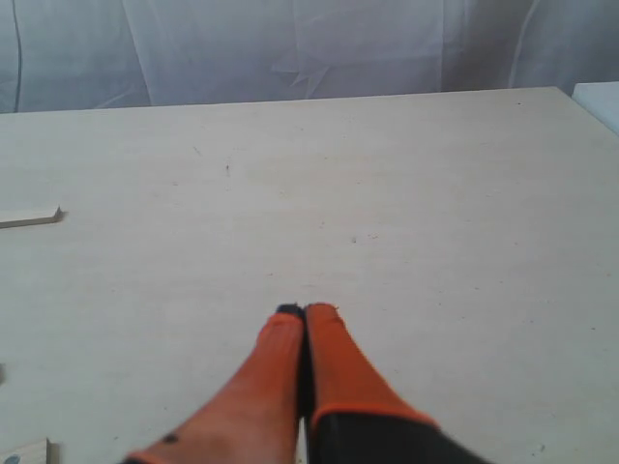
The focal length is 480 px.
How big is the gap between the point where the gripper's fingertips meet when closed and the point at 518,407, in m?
0.22

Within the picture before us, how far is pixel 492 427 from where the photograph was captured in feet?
0.91

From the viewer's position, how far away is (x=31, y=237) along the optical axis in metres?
0.44

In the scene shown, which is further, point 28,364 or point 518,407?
point 28,364

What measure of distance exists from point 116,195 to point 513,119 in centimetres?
46.4

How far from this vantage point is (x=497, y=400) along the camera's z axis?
29.0 centimetres

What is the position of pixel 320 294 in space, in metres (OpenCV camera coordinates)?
(0.010, 0.063, 0.365)

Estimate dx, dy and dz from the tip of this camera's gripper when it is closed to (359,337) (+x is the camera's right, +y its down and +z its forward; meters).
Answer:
(0.036, 0.056, 0.211)

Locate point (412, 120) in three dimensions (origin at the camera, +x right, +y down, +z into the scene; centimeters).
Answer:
(13.0, -11.4, 59.6)

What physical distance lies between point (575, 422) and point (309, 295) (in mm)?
185

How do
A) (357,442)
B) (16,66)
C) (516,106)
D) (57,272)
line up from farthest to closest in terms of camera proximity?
1. (16,66)
2. (516,106)
3. (57,272)
4. (357,442)

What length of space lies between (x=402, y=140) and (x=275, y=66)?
28.6cm

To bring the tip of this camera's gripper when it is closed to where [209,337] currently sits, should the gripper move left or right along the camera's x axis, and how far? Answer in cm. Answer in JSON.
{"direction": "left", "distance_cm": 6.9}

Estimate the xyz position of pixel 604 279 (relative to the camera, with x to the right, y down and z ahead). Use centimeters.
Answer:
(22.5, 5.2, 36.4)

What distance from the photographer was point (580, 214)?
0.43m

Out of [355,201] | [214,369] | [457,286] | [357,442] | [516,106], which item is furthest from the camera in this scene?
[516,106]

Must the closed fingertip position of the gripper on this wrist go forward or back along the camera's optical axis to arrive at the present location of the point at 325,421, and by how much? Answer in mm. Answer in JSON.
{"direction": "back", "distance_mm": 48}

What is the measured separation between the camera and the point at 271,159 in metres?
0.53

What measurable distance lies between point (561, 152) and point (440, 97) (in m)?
0.18

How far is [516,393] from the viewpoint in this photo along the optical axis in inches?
11.52

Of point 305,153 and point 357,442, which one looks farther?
point 305,153

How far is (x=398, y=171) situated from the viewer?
0.50 m

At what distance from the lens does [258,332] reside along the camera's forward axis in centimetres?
33.8

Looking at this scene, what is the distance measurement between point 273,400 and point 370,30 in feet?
2.32

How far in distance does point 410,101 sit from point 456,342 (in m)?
0.40

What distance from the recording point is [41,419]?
29.3 centimetres

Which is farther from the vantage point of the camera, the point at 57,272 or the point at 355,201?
the point at 355,201
